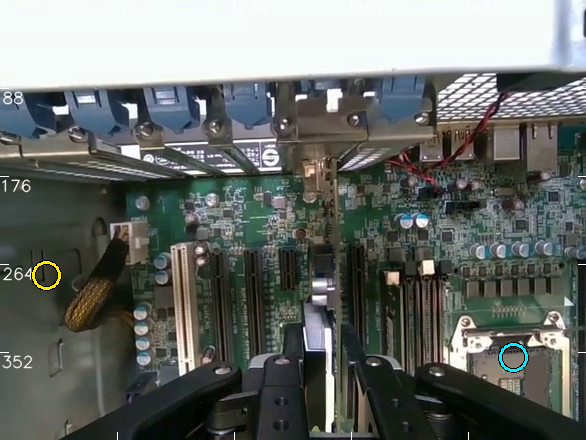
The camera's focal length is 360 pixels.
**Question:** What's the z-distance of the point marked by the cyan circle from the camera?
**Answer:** 220 mm

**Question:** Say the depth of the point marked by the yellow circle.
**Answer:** 155 mm

